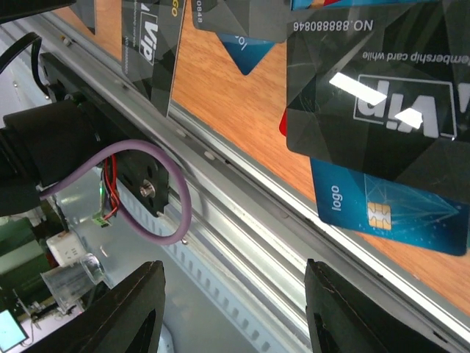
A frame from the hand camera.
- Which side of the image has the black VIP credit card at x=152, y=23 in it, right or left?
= left
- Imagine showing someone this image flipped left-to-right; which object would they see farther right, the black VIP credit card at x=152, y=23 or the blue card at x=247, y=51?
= the black VIP credit card
